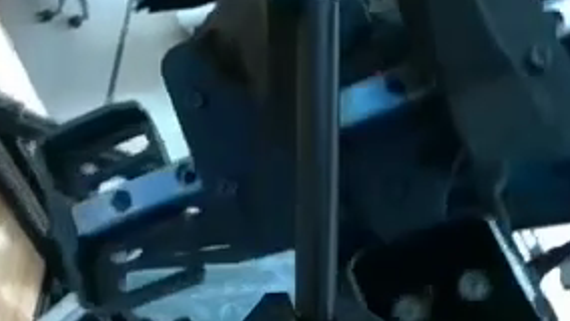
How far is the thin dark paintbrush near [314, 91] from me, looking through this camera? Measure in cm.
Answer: Depth: 9.4cm.
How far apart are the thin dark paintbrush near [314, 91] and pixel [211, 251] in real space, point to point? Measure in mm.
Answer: Somewhere around 90mm.
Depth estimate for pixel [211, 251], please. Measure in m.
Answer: 0.174m or so.
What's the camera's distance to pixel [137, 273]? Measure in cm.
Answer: The camera is 18.1cm from pixel [137, 273].
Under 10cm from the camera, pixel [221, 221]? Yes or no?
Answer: no
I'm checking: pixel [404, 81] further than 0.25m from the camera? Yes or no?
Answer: no
